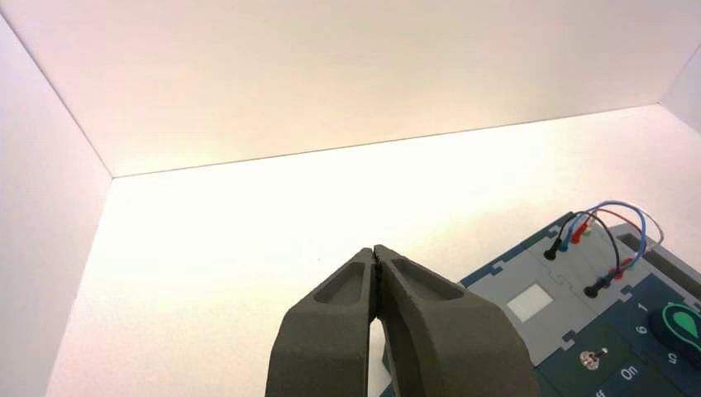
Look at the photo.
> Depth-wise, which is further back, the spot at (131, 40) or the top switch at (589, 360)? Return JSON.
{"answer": "spot at (131, 40)"}
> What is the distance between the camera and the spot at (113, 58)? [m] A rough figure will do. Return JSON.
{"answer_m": 0.48}
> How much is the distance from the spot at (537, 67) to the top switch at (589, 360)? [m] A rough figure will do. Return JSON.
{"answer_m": 0.50}
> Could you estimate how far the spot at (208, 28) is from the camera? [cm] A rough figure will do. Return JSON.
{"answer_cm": 48}
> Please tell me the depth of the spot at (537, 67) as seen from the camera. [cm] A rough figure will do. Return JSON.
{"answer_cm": 63}
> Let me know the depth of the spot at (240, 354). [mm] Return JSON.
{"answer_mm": 421}
